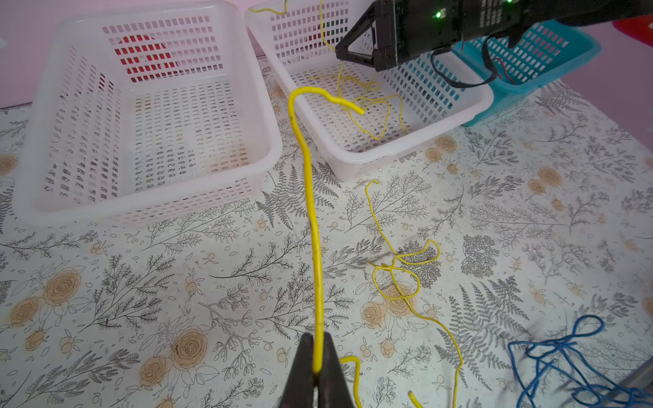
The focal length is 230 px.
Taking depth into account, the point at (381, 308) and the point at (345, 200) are fifteen centimetres apart.
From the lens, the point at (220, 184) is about twenty-four centimetres away.
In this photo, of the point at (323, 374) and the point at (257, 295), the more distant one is the point at (257, 295).
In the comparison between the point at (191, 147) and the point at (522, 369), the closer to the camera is the point at (522, 369).
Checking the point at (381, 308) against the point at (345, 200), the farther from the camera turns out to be the point at (345, 200).
